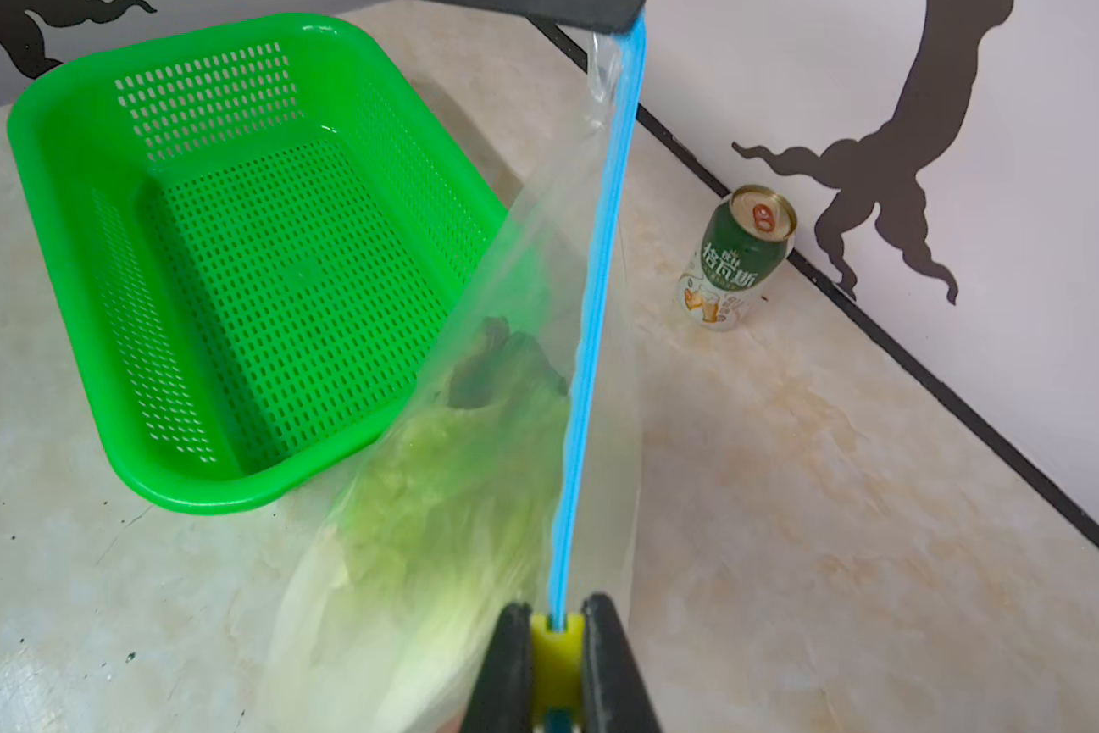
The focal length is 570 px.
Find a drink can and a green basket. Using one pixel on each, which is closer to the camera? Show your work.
Drink can: pixel (746, 242), depth ≈ 42.5 cm
Green basket: pixel (266, 214), depth ≈ 49.9 cm
Comparison: 42.5 < 49.9
Closer to the camera: drink can
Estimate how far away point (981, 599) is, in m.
0.417
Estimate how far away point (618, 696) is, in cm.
7.0
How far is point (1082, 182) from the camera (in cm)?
41.6
